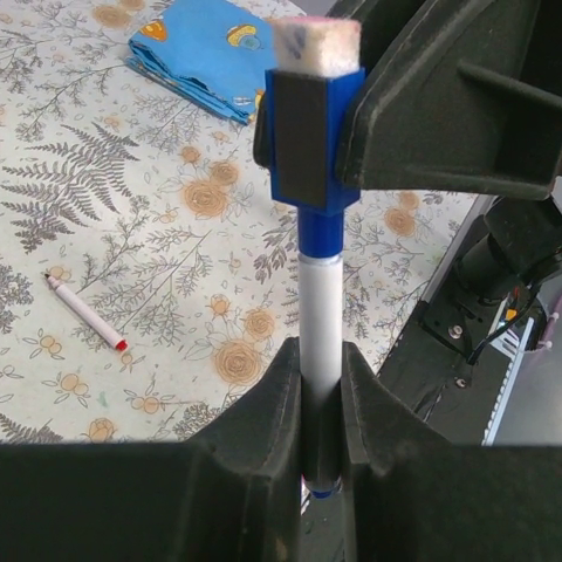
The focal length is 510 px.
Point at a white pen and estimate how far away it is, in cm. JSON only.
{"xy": [62, 292], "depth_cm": 39.6}
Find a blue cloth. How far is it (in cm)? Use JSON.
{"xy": [204, 52], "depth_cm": 57.0}
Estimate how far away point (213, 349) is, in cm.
42.4
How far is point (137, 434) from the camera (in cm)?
37.1
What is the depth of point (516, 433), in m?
0.50
